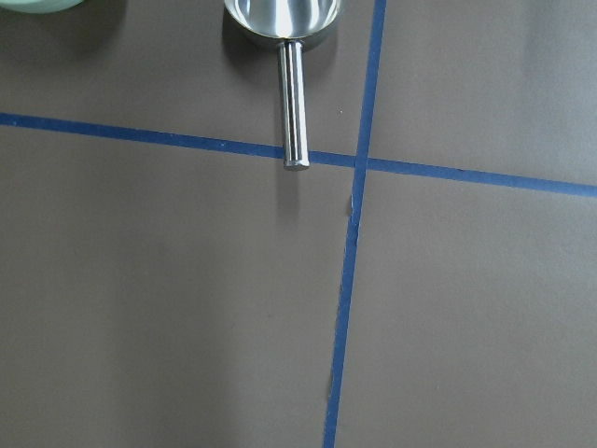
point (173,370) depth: 35.8 centimeters.
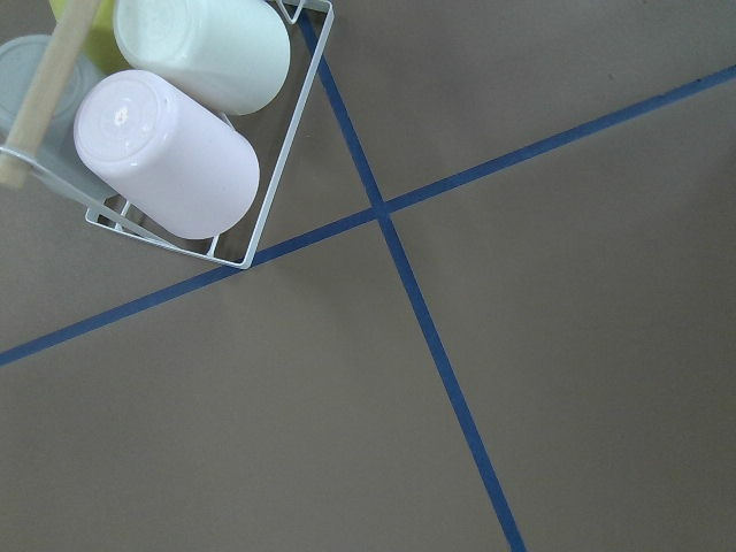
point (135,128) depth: 25.9 centimeters.
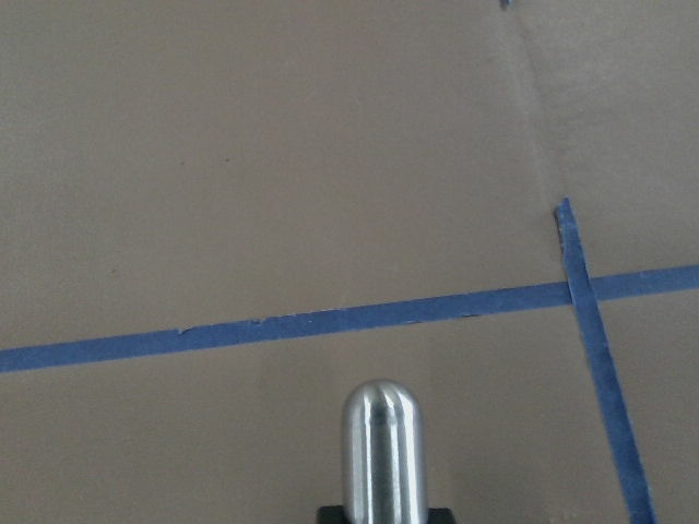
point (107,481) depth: 19.9 centimeters.
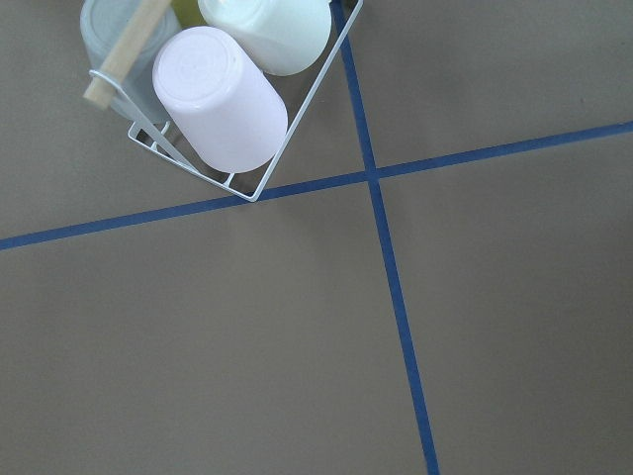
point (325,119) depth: 43.4 centimeters.
